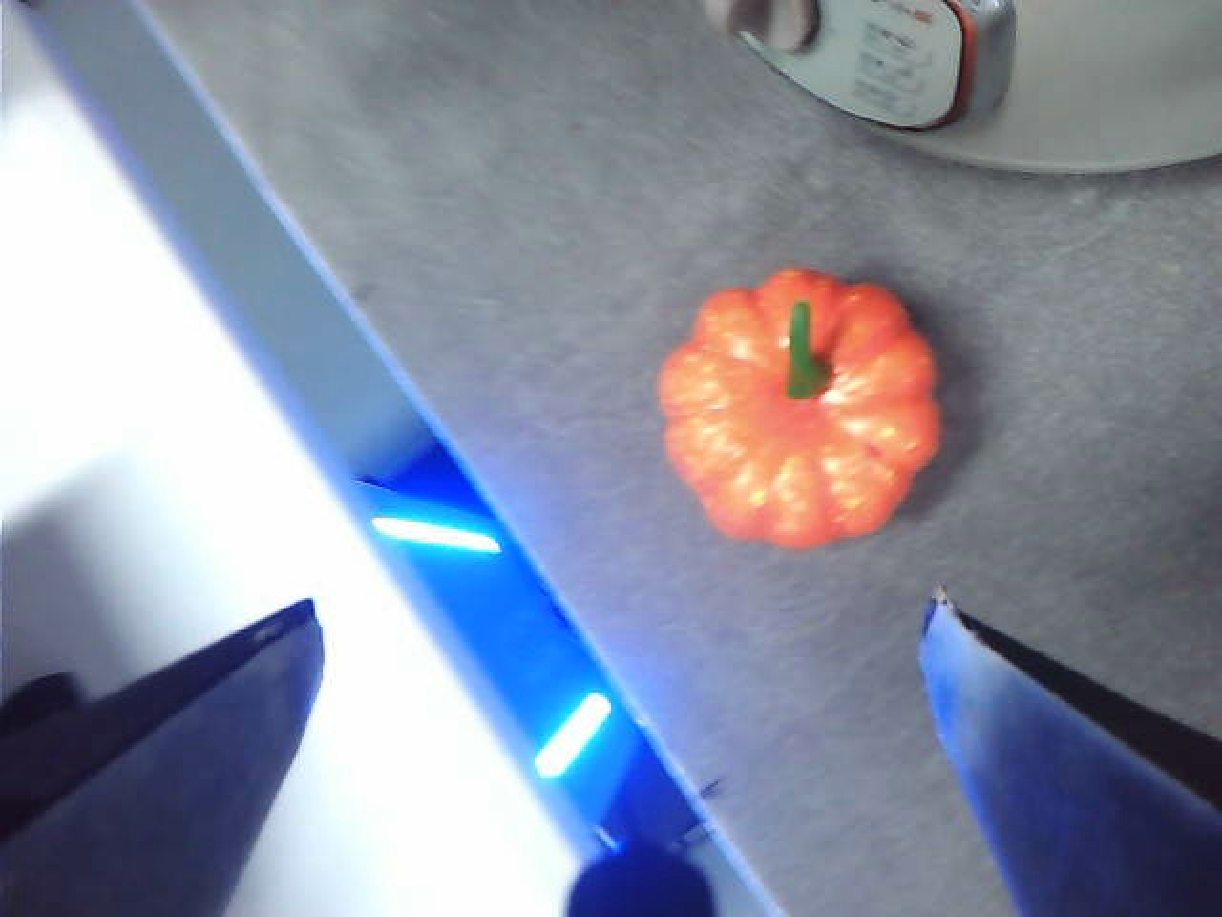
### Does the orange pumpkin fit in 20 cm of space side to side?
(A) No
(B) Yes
B

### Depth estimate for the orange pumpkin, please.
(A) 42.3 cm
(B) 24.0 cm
B

